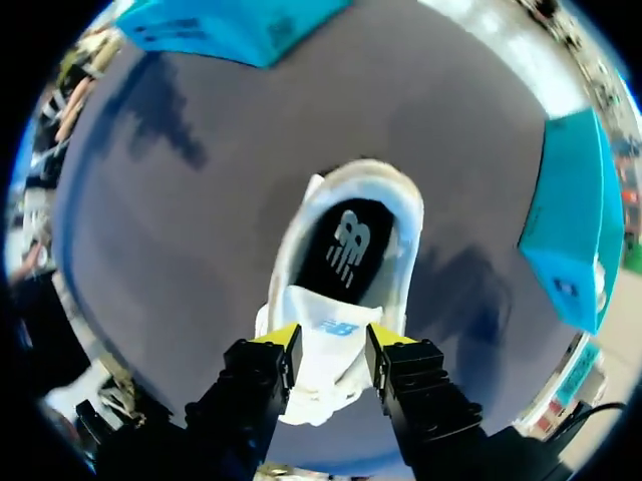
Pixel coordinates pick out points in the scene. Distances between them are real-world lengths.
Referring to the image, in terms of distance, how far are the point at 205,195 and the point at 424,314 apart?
11.33 inches

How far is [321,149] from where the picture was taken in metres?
0.196

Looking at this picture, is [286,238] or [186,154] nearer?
[286,238]

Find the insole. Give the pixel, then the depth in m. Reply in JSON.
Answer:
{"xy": [345, 247], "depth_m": 0.173}

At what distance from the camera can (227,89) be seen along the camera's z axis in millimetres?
175

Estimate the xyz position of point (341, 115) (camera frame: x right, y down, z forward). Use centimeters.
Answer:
(0.6, -13.7, 19.1)

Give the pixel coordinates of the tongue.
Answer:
(327, 341)

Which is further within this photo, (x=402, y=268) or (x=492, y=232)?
(x=492, y=232)

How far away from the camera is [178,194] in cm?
19.2

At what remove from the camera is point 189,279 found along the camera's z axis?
0.208 m

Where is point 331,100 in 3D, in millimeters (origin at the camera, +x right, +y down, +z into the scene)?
(-4, -156, 187)

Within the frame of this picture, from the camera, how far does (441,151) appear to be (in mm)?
202

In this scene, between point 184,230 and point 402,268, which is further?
point 184,230

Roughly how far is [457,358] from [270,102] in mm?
419

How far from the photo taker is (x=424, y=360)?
0.072m

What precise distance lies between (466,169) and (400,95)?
117mm

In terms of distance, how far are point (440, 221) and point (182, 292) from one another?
1.053 ft

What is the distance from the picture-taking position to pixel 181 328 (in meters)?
0.216

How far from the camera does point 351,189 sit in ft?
0.331
